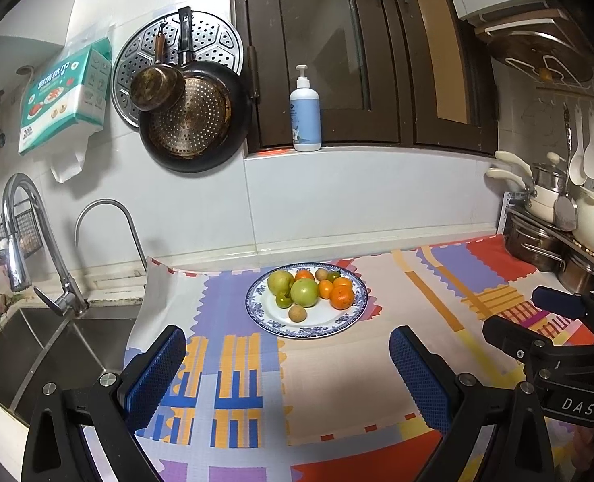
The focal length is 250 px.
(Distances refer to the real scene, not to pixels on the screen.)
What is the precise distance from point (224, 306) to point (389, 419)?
1.112 ft

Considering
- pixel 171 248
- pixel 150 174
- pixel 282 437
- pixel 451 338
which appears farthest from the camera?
pixel 171 248

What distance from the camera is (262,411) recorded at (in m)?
0.239

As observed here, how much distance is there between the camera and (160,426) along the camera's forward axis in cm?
20.5

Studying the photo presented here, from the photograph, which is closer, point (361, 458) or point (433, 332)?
point (361, 458)

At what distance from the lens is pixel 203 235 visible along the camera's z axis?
0.510 metres

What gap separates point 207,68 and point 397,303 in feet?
1.785

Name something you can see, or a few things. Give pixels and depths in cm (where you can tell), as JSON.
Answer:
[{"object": "yellowish pear", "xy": [280, 283], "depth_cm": 43.2}, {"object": "steel sink", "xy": [44, 346]}, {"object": "green apple", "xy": [303, 292], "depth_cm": 40.2}, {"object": "pump bottle", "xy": [305, 113], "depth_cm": 43.8}, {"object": "blue-and-white plate", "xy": [343, 326], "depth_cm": 35.2}, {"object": "small brown round fruit", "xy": [297, 313], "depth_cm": 37.8}]

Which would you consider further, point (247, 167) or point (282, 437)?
point (247, 167)

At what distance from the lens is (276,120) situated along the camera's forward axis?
49.5 cm

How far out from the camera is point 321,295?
43.0cm

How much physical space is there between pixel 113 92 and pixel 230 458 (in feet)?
2.157

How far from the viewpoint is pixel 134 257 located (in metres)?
0.507

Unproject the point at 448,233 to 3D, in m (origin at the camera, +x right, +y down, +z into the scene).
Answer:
(0.402, -0.025, 0.567)

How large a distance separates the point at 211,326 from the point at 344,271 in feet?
0.913

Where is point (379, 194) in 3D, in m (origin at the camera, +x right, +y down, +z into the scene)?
(0.183, -0.105, 0.519)

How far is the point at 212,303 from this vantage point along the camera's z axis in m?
0.446

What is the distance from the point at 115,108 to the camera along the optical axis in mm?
360
